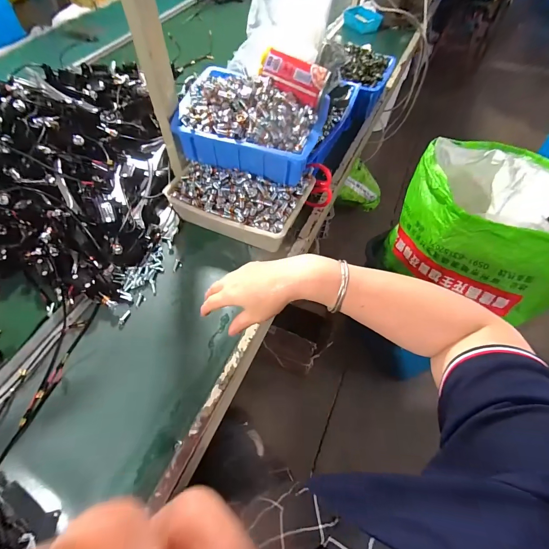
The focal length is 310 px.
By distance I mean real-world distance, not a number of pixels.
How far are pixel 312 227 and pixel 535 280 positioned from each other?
0.477 metres

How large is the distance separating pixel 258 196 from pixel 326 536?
463 millimetres

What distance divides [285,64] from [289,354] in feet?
2.654

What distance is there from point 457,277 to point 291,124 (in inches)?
19.88

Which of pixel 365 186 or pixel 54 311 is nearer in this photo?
pixel 54 311

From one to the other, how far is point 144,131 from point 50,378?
0.538 meters

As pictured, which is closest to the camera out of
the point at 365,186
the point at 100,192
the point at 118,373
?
the point at 118,373

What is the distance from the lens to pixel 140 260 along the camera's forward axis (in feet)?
1.857

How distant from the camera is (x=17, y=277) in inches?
21.61

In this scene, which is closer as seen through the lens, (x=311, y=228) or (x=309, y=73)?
(x=309, y=73)

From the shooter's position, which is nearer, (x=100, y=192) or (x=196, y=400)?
(x=196, y=400)

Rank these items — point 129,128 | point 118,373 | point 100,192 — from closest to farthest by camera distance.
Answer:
point 118,373 → point 100,192 → point 129,128

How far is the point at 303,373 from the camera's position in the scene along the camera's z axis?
1.183 metres

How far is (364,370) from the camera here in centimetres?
114.8

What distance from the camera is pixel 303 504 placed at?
0.264 m

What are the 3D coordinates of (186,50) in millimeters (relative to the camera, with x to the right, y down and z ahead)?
(-318, -803, 1125)

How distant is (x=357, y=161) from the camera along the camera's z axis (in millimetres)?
1540

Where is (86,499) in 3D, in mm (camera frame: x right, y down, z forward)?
(-238, 286, 372)

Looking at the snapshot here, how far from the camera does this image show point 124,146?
0.649 metres

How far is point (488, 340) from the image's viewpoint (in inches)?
11.96

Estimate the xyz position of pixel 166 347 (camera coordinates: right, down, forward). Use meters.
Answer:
(-0.169, 0.116, 0.473)

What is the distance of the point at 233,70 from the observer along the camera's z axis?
60.3 cm

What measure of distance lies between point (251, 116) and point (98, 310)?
0.415 metres
